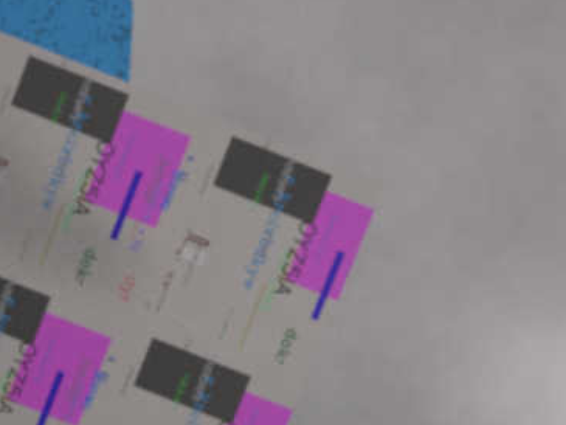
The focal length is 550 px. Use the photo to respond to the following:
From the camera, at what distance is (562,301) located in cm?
21.7

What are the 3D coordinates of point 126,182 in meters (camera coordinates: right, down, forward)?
(-0.058, -0.011, 0.198)

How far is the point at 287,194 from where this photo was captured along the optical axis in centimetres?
20.5

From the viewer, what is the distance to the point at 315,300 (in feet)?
0.673

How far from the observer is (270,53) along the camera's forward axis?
20.8 centimetres

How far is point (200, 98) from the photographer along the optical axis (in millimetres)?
204

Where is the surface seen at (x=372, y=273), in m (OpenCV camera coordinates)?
(0.033, 0.023, 0.209)

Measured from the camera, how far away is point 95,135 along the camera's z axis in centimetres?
19.8

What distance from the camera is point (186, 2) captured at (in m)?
0.205

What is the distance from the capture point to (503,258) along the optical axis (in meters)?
0.215

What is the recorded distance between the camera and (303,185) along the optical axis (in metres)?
0.206

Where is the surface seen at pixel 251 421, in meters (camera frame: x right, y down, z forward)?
(-0.012, 0.077, 0.201)
